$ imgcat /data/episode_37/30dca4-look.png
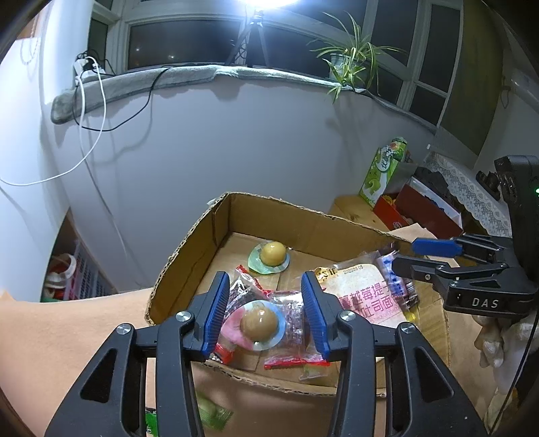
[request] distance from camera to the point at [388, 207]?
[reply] 710 mm
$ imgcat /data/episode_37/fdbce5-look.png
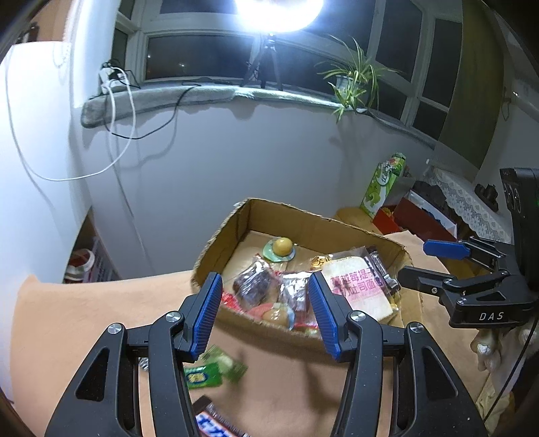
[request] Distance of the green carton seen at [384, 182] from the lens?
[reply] 780 mm
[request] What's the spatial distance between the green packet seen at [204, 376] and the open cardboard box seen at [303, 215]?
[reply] 239 mm
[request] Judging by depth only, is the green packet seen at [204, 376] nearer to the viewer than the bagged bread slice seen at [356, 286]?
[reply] yes
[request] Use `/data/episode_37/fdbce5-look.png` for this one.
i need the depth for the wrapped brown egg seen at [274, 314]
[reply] 194 mm
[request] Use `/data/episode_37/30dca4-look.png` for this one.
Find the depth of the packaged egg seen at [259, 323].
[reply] 144 mm
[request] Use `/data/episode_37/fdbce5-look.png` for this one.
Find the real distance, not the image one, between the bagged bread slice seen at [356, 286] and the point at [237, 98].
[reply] 510 mm
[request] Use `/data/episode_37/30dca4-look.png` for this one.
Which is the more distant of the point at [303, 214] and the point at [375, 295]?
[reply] the point at [303, 214]
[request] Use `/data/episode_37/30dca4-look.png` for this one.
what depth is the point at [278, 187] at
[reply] 677 mm
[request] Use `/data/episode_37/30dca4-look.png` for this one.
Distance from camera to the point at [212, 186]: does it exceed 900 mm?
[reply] no
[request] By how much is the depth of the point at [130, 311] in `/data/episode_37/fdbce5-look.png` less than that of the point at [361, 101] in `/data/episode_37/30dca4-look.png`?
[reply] 354 mm
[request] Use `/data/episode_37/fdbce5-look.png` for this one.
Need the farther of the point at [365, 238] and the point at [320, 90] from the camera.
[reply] the point at [320, 90]
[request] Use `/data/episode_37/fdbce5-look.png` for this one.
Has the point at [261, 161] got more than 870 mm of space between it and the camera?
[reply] no
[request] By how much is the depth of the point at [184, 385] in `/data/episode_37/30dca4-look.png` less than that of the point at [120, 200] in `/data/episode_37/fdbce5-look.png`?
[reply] 488 mm
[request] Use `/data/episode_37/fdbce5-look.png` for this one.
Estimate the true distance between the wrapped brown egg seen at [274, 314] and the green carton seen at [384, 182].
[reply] 819 mm
